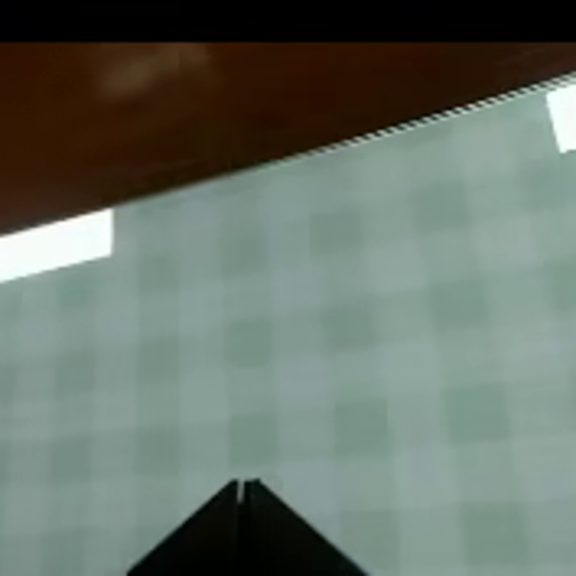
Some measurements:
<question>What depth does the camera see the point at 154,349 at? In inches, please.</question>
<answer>The camera is 23.2 in from the point at 154,349.</answer>
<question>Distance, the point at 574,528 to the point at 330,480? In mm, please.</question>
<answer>About 153 mm.</answer>
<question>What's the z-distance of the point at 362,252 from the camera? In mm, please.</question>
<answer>Maybe 565 mm.</answer>
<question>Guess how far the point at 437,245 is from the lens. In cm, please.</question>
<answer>Its depth is about 54.7 cm.</answer>
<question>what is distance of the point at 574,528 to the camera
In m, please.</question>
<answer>It's about 0.451 m away.</answer>
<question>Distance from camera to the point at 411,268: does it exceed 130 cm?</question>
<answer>no</answer>
